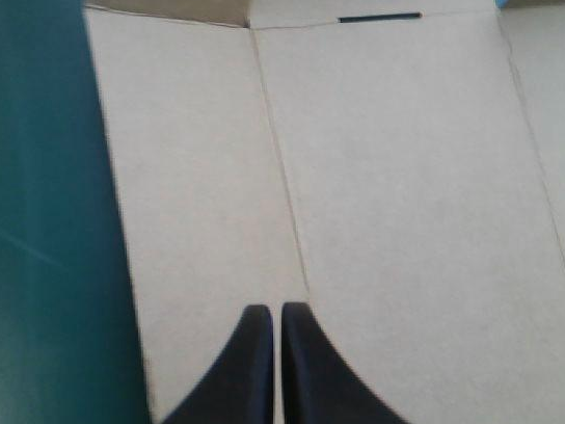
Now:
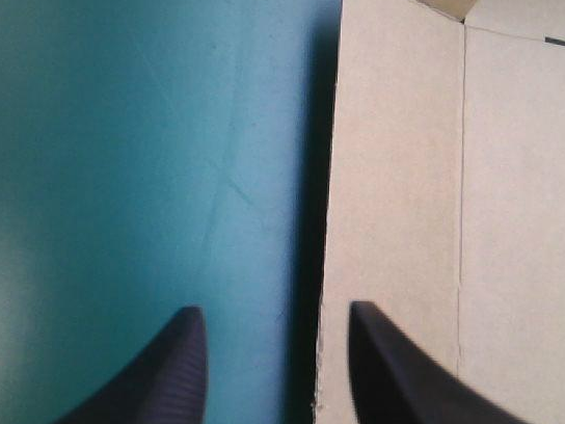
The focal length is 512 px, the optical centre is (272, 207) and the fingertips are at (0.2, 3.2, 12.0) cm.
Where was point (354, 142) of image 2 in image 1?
[145, 187]
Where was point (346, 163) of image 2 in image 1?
[140, 211]
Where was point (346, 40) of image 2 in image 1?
[108, 85]
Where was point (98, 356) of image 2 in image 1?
out of view
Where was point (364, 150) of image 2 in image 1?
[159, 191]
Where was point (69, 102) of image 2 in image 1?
out of view
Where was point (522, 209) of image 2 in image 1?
[356, 199]
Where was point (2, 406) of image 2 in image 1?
out of view
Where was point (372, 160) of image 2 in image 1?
[171, 199]
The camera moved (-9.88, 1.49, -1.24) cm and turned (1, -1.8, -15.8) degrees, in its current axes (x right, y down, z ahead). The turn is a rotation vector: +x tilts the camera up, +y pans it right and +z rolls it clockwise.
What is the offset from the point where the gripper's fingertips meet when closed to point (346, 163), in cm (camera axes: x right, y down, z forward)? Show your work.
In image 1: (140, 211)
Lens distortion: small
Without the rotation = (140, 211) rotated by (-1, 1.8, 15.8) degrees = (160, 186)
Disparity in x = 160 - 346 = -186 px
Pixels from centre = 160 - 272 = -112 px
Depth = (focal length * move right - pixels from centre * move ahead) / disparity = (512 * (-9.88) - (-112) * (-1.24)) / (-186) = (-5058.56 - 138.88) / (-186) = -5197.44 / (-186) = 27.9 cm
Right of the camera = (x - centre x) * depth / focal length = (346 - 272) * 27.9 / 512 = 4.0 cm
Down from the camera = (y - centre y) * depth / focal length = (163 - 207) * 27.9 / 512 = -2.4 cm
Offset = (right, down, depth) - fingertips = (4.0, -2.4, 27.9) - (0.2, 3.2, 12.0) = (3.8, -5.6, 15.9) cm
Between the fingers? no
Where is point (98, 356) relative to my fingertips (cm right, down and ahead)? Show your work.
In image 1: out of view, so can't triangulate
Depth by eye ≈ 26.0 cm
Right of the camera ≈ -8.7 cm
Down from the camera ≈ 7.5 cm
Offset = (right, down, depth) - fingertips = (-8.7, 7.5, 26.0) - (0.2, 3.2, 12.0) = (-8.9, 4.3, 14.0) cm
Between the fingers? no
